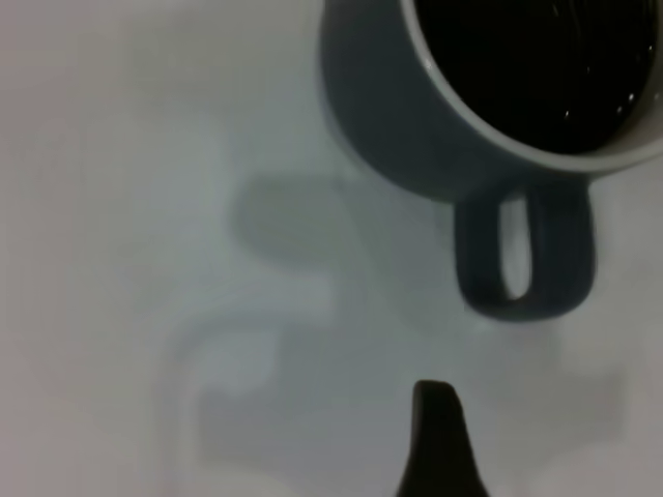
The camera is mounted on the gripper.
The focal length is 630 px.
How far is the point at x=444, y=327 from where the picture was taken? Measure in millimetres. 243 mm
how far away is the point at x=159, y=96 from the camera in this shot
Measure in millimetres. 220 mm
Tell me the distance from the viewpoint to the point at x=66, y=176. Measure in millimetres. 217 mm
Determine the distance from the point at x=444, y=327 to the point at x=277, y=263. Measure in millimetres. 69 mm
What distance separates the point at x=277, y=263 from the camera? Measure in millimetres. 230 mm
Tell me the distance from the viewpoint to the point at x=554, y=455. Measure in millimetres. 254 mm
